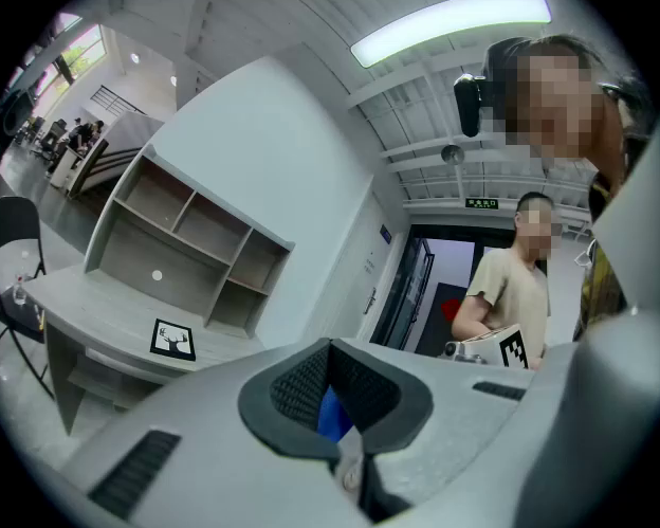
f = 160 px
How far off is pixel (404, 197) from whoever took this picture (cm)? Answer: 206.2 cm
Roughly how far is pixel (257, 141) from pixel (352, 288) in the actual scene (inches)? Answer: 56.5 in
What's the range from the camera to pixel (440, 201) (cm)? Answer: 172.9 cm
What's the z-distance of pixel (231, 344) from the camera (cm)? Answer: 63.0 cm
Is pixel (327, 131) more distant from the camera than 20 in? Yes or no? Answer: yes
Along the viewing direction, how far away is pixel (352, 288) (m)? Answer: 1.585 m
